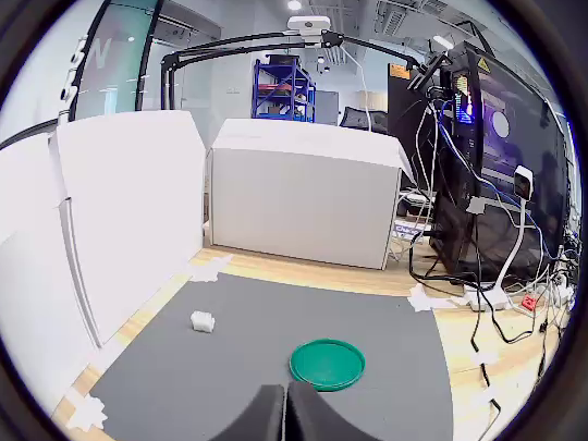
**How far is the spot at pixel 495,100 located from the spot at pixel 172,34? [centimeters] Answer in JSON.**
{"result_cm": 426.1}

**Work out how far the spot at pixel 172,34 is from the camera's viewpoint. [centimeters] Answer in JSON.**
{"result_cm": 315.0}

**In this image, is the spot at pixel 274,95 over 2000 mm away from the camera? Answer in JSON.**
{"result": true}

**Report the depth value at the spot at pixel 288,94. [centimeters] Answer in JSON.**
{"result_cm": 333.2}

